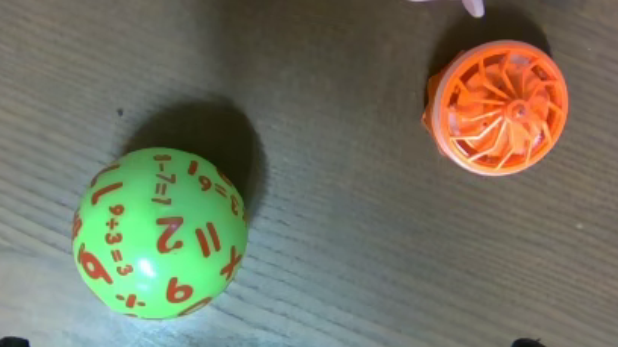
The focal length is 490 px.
In this wrist photo, which way must the orange disc toy be shifted sideways to sit at the horizontal centre?
Answer: left
Based on the image, is the orange disc toy more than 27 mm across?
Answer: Yes
